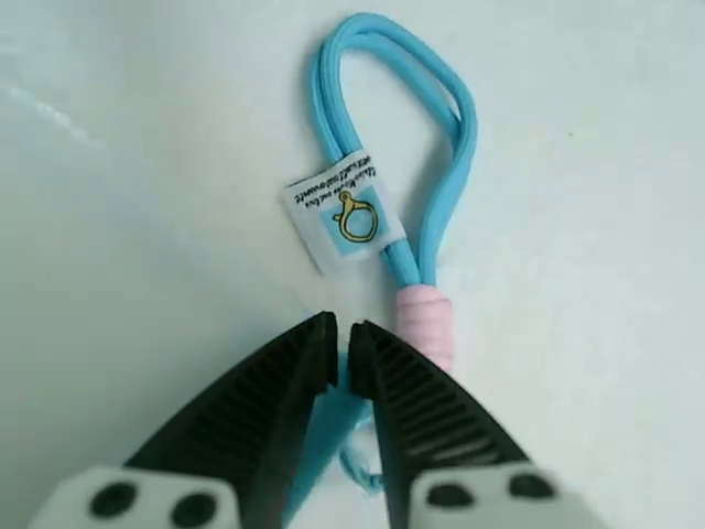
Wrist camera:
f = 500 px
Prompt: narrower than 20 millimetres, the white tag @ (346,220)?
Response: No

